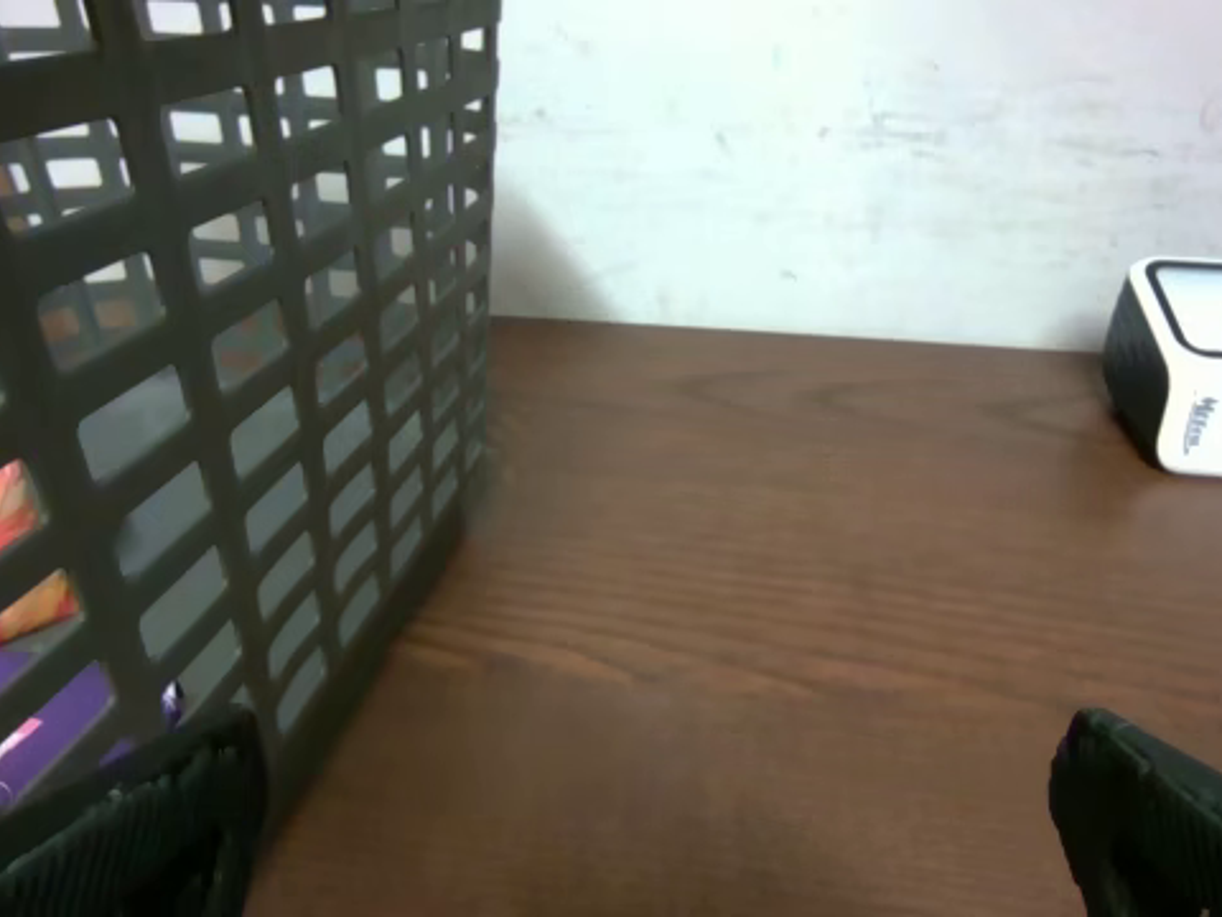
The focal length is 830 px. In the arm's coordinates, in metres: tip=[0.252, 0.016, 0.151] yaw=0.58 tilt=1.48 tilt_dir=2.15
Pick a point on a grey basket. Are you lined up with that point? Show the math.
Grey basket: pixel (47, 255)
Going straight down, the gripper lands: below the picture
Gap right in the picture ~ -0.094 m
Gap up in the picture ~ 0.058 m
Picture right, in the arm's axes = (cos(yaw), sin(yaw)) = (cos(0.58), sin(0.58)) = (0.836, 0.548)
Picture up, in the arm's axes = (-sin(yaw), cos(yaw)) = (-0.548, 0.836)
Move = gap right * picture right + gap up * picture up = -0.094 * (0.836, 0.548) + 0.058 * (-0.548, 0.836) = (-0.110, -0.003) m
Goal = tip + move = (0.252, 0.016) + (-0.110, -0.003) = (0.142, 0.013) m
Distance to move = sqrt((-0.110)**2 + (-0.003)**2) = 0.110 m
Lined up (within 0.02 m)? 0.110 >= 0.02, so no
